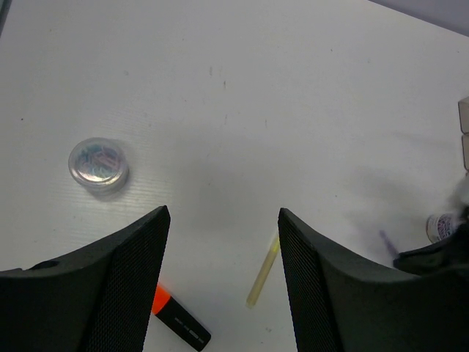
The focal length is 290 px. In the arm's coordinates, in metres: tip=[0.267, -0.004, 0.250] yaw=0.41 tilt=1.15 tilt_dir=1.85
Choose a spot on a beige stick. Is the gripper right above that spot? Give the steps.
Beige stick: at (264, 279)
Where the gripper would land: (177, 235)
Error right in the picture ≈ 0.121 m
Error up in the picture ≈ -0.056 m
Picture right, in the arm's axes = (cos(yaw), sin(yaw)) = (cos(0.41), sin(0.41)) = (0.917, 0.399)
Picture up, in the arm's axes = (-sin(yaw), cos(yaw)) = (-0.399, 0.917)
Move = error right · picture right + error up · picture up = 0.121 · (0.917, 0.399) + (-0.056) · (-0.399, 0.917) = (0.133, -0.003) m
Goal = tip + move = (0.267, -0.004) + (0.133, -0.003) = (0.400, -0.007) m
Distance to move = √(0.133² + (-0.003)²) = 0.133 m
Lined up (within 0.02 m)? 0.133 ≥ 0.02, so no
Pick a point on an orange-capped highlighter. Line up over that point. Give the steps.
Orange-capped highlighter: at (179, 323)
Where the gripper would land: (177, 235)
Error right in the picture ≈ 0.008 m
Error up in the picture ≈ -0.104 m
Picture right, in the arm's axes = (cos(yaw), sin(yaw)) = (cos(0.41), sin(0.41)) = (0.917, 0.399)
Picture up, in the arm's axes = (-sin(yaw), cos(yaw)) = (-0.399, 0.917)
Move = error right · picture right + error up · picture up = 0.008 · (0.917, 0.399) + (-0.104) · (-0.399, 0.917) = (0.049, -0.092) m
Goal = tip + move = (0.267, -0.004) + (0.049, -0.092) = (0.316, -0.096) m
Distance to move = √(0.049² + (-0.092)²) = 0.104 m
Lined up already (within 0.02 m)? 0.104 ≥ 0.02, so no
